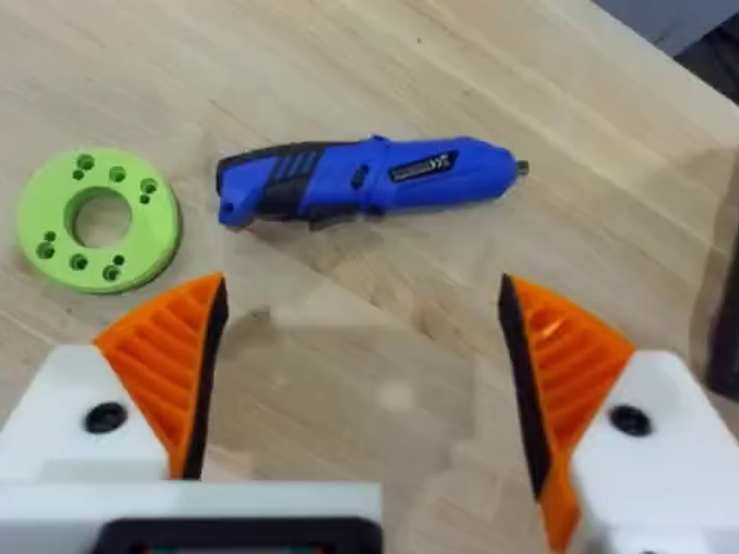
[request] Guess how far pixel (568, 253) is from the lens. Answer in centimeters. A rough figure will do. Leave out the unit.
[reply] 44
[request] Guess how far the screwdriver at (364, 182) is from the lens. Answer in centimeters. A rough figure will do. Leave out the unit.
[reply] 36
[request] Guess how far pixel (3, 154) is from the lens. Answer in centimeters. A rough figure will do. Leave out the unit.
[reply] 34
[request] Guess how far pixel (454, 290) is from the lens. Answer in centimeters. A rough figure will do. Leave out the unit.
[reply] 41
